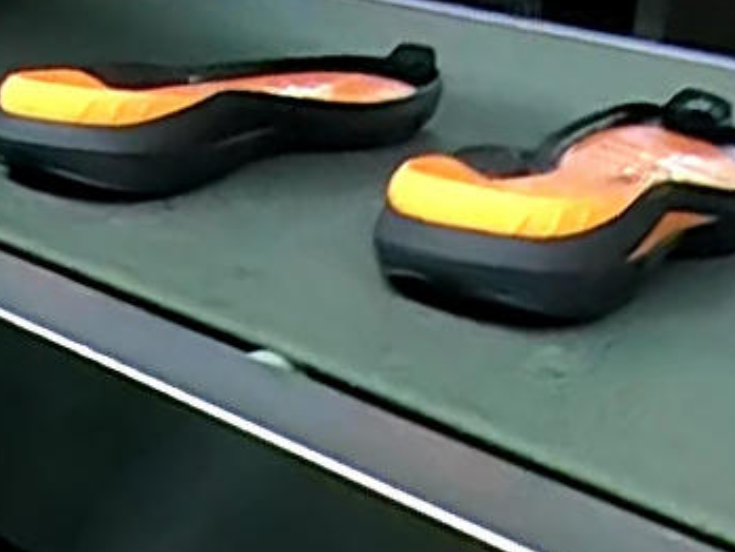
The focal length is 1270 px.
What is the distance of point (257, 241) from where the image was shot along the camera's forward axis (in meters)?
0.550

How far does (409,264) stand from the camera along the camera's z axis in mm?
489

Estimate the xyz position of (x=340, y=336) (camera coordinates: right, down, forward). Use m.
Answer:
(-0.010, 0.022, 0.468)

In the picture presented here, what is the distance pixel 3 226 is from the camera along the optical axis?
53.7 centimetres

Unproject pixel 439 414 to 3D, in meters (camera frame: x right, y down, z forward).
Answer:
(0.023, 0.045, 0.419)

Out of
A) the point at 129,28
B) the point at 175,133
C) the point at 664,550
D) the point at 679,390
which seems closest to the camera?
the point at 664,550

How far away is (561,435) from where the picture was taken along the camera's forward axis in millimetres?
418

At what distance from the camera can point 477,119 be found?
774mm

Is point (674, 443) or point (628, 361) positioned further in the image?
point (628, 361)

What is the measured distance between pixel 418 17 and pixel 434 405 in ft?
1.841

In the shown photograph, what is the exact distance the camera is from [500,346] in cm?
47.5

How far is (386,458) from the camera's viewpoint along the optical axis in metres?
0.375

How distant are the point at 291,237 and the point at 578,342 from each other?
0.139 metres

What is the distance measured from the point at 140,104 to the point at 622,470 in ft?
0.914

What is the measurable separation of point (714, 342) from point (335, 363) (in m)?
0.155

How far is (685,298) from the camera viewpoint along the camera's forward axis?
0.543 metres

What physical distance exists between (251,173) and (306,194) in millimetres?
34

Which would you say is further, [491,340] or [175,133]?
[175,133]

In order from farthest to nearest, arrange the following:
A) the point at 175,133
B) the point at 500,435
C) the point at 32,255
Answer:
the point at 175,133 → the point at 32,255 → the point at 500,435

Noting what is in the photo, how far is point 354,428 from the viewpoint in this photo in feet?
1.295

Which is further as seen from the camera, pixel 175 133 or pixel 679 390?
pixel 175 133

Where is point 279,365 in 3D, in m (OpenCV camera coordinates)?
(-0.031, 0.032, 0.447)
